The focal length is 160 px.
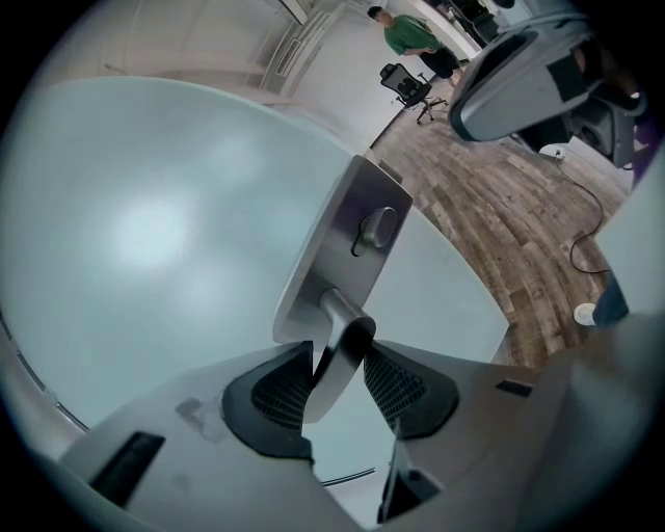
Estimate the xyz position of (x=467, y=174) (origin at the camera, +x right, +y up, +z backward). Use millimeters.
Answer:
(1147, 787, -1028)

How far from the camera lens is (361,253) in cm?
12.8

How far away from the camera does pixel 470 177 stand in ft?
3.27

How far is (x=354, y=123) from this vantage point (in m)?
2.98

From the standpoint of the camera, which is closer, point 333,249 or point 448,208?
point 333,249

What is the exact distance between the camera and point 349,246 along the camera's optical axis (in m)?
0.12

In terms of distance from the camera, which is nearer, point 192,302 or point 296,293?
point 296,293

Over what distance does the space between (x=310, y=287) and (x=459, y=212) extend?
55.26 inches

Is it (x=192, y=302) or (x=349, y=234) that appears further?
(x=192, y=302)

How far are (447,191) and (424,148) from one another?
3.443 feet

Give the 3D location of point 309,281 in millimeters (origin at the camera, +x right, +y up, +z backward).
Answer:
(-21, -14, -119)

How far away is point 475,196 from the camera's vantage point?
92.1 centimetres

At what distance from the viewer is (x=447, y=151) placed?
130.2cm

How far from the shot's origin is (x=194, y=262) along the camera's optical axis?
47.7cm

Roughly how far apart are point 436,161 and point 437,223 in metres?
0.89

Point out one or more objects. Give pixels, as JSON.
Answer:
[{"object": "lever handle", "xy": [338, 325]}]

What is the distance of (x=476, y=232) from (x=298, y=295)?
49.67 inches

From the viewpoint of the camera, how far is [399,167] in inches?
81.55
